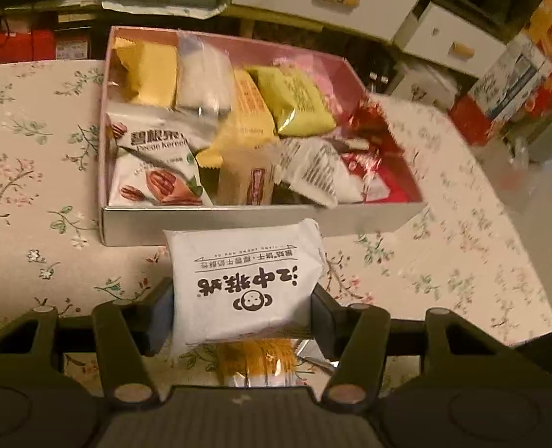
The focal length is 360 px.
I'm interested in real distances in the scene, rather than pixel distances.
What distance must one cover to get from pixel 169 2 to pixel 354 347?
671 millimetres

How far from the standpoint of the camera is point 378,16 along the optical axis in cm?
78.3

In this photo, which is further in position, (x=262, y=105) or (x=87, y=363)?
(x=262, y=105)

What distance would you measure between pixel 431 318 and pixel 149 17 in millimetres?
723

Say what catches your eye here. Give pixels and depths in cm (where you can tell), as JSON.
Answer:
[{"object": "orange packet", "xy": [257, 363], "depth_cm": 19.9}, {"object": "white packet", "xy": [247, 285], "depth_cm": 13.9}, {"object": "open box", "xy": [251, 221]}]

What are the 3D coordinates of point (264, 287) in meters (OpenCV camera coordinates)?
(-0.004, 0.025, 0.140)

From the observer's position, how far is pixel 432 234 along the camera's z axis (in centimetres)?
34.9

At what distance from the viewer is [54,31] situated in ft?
1.801

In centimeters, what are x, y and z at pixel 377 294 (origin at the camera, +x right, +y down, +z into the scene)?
(8.2, 5.7, 28.3)

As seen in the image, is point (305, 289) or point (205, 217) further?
point (205, 217)

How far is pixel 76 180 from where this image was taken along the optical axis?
9.04 inches

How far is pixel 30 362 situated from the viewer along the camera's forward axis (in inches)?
2.33

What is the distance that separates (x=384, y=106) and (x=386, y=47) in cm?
63.5

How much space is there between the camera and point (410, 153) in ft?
1.343

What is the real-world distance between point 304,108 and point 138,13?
1.547 ft

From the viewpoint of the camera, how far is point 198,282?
135 mm

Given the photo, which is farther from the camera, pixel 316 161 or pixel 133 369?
pixel 316 161

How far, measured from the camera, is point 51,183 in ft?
0.720
